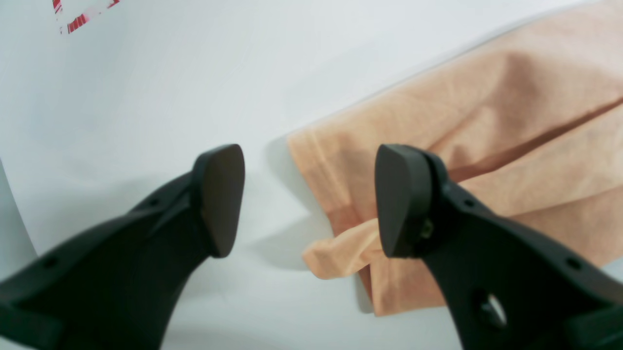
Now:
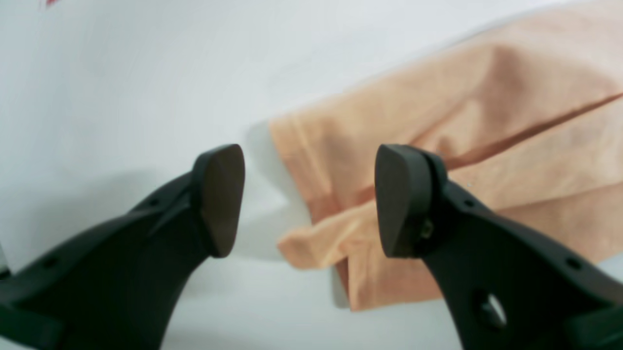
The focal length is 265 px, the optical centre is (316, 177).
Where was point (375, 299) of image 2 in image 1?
[398, 304]
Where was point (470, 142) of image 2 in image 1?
[486, 149]
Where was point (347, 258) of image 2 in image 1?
[369, 266]
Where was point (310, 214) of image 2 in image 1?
[331, 225]
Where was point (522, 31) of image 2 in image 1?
[534, 37]
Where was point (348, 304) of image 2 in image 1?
[372, 309]
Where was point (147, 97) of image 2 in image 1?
[170, 120]
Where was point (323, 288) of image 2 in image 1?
[346, 294]
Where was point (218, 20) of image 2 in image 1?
[233, 44]
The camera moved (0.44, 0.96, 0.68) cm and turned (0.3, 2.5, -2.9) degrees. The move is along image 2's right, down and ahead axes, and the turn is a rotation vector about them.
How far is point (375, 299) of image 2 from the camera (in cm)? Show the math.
Same point in image 1: (398, 304)
Lens distortion: small
With the camera's turn undone = (398, 304) rotated by (-0.3, -2.5, 2.9) degrees = (379, 308)
Parallax in y = 308 - 299 = 9 px, too small to triangulate
Estimated depth ≈ 18.5 cm
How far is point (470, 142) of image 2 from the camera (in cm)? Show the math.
Same point in image 1: (486, 149)
Lens distortion: small
With the camera's turn undone = (486, 149) rotated by (-0.3, -2.5, 2.9) degrees = (471, 159)
Parallax in y = 159 - 142 = 17 px
Pixels from centre = 159 - 177 = -18 px
Depth = (focal length * move down - pixels from centre * move ahead) / parallax = (265 * 0.96 - (-18) * 0.68) / 17 = (254.4 - (-12.24)) / 17 = 266.64 / 17 = 15.7 cm
